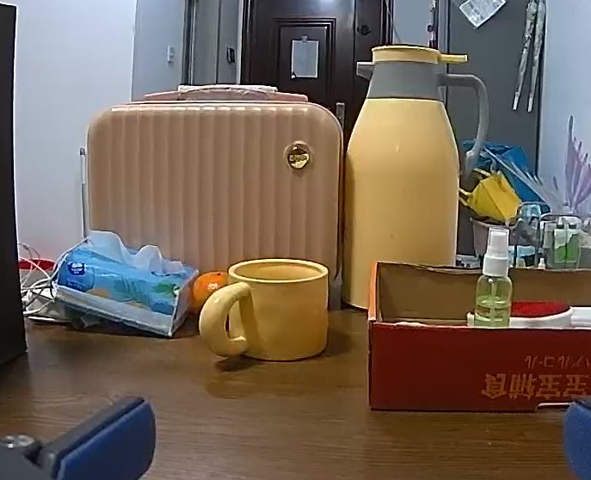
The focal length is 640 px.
Which has more distance from the camera: pixel 325,381 or pixel 167,330?
[A] pixel 325,381 [B] pixel 167,330
Answer:
B
between pixel 567,95 and pixel 365,188 which is further from camera
[A] pixel 567,95 [B] pixel 365,188
Answer:
A
Find the depth of pixel 421,78.
[A] 0.364 m [B] 0.728 m [C] 1.455 m
Answer:
B
Please tell me the depth of pixel 47,121 as seen from the camera.
[A] 6.299 m [B] 1.399 m [C] 2.968 m
Answer:
C
